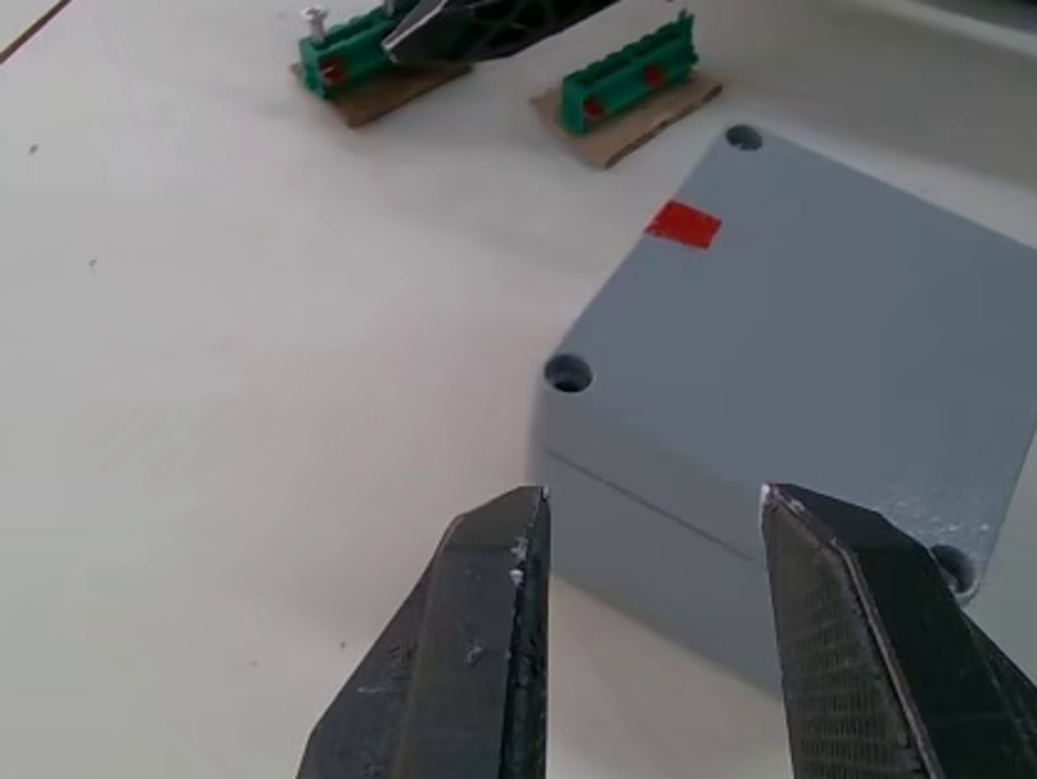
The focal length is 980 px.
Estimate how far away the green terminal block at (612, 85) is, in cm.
26.6
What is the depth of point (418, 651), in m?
0.070
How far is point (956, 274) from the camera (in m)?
0.171
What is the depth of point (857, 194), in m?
0.180
